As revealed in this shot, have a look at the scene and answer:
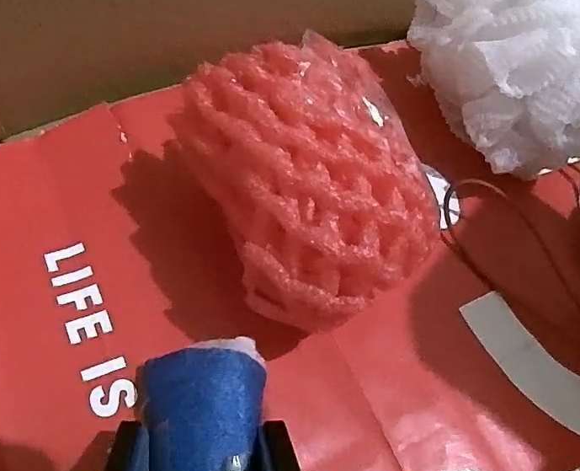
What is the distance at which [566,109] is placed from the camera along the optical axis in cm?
15.4

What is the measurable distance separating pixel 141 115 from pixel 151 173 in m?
0.028

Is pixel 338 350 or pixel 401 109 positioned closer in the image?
pixel 338 350

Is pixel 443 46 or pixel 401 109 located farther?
pixel 401 109

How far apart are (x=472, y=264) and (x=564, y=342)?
0.042m

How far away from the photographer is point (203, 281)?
14.6cm

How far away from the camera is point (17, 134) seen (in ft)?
0.550

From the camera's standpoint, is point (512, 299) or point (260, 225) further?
point (512, 299)

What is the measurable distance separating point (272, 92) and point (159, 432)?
0.268 ft

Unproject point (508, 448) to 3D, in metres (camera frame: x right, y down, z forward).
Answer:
(0.065, 0.058, 0.131)

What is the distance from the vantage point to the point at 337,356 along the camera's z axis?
13.9 centimetres

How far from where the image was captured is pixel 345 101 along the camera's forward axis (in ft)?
0.396

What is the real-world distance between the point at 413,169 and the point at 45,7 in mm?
117

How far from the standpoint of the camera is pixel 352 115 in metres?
0.120

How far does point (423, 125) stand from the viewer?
199mm

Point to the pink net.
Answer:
(305, 182)

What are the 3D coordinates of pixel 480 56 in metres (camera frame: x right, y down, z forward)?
(0.065, -0.060, 0.160)

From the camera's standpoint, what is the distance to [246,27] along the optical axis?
0.184 meters
